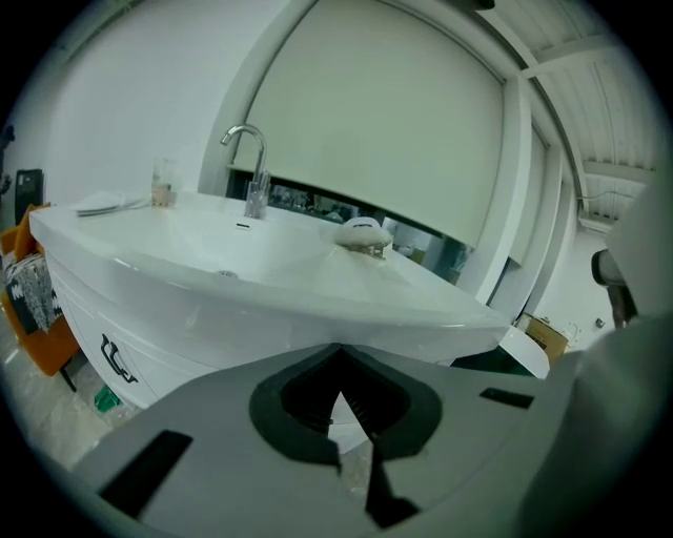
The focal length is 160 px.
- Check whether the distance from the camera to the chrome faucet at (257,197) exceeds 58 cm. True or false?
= false
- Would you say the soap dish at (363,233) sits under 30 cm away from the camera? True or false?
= false
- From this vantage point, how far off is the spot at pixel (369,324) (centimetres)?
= 10.9
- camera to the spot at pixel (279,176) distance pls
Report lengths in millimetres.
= 620
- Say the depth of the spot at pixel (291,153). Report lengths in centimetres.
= 59.2
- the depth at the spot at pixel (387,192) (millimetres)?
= 713
